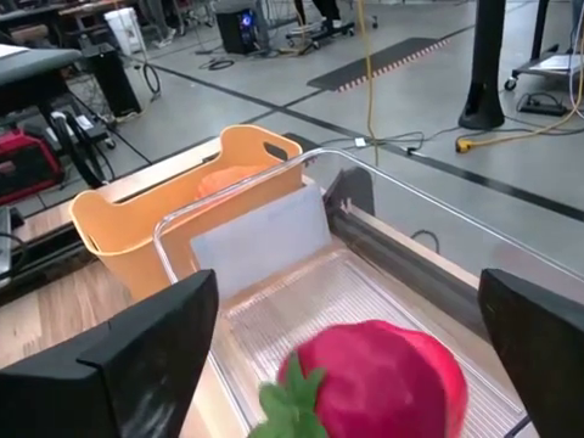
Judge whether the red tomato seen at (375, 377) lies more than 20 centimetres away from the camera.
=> no
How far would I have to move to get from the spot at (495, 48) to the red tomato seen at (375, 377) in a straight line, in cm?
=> about 246.7 centimetres
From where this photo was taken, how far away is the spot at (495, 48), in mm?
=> about 2109 millimetres
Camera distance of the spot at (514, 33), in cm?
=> about 330.8 centimetres
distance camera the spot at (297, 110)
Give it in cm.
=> about 308.3 centimetres
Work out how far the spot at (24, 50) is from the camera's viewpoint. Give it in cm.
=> about 81.8 centimetres
